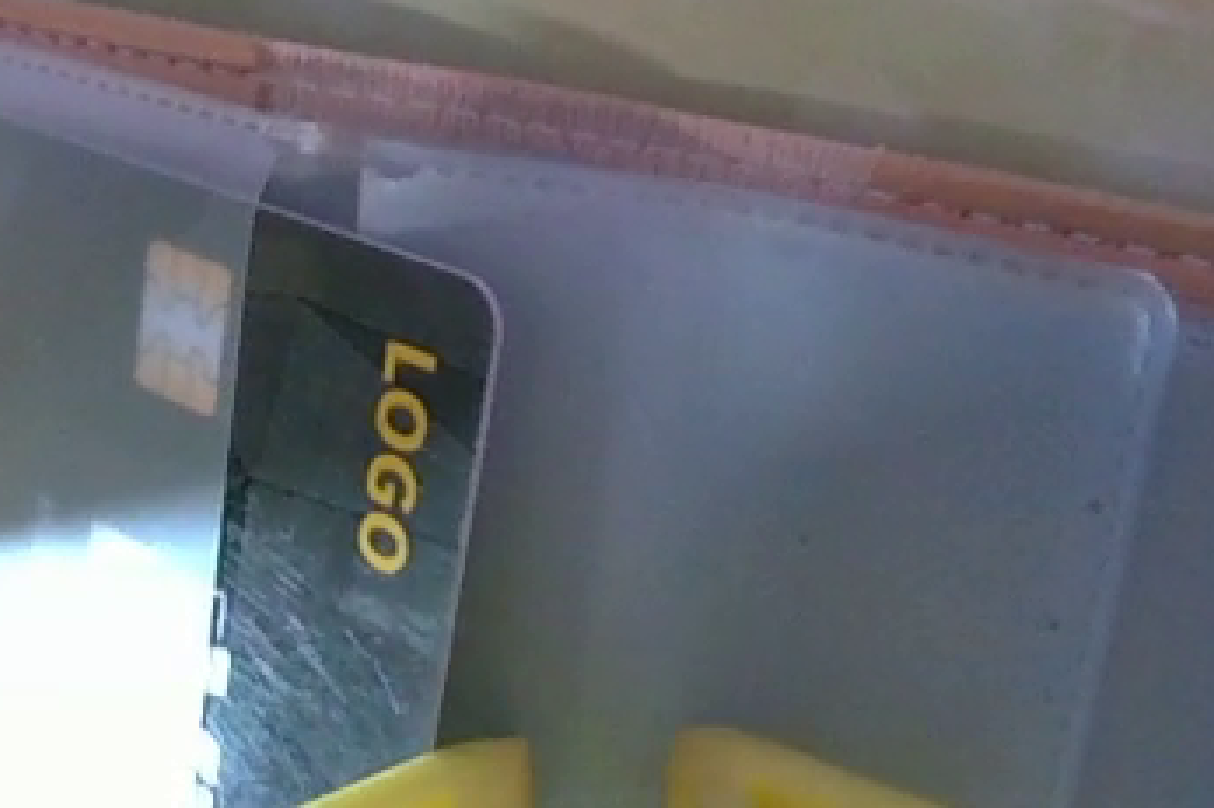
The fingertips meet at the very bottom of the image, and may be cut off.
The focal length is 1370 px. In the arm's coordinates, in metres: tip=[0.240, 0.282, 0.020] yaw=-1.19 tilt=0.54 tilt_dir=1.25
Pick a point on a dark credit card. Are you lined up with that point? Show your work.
Dark credit card: at (180, 383)
Spot straight below the gripper: (636, 756)
Error right in the image ≈ -0.038 m
Error up in the image ≈ 0.026 m
Image right, in the arm's axes = (cos(yaw), sin(yaw)) = (cos(-1.19), sin(-1.19)) = (0.372, -0.928)
Image up, in the arm's axes = (-sin(yaw), cos(yaw)) = (0.928, 0.372)
Move = error right × image right + error up × image up = -0.038 × (0.372, -0.928) + 0.026 × (0.928, 0.372) = (0.010, 0.045) m
Goal = tip + move = (0.240, 0.282) + (0.010, 0.045) = (0.250, 0.327) m
Length of the move = √(0.010² + 0.045²) = 0.046 m
Lined up (within 0.02 m)? 0.046 ≥ 0.02, so no
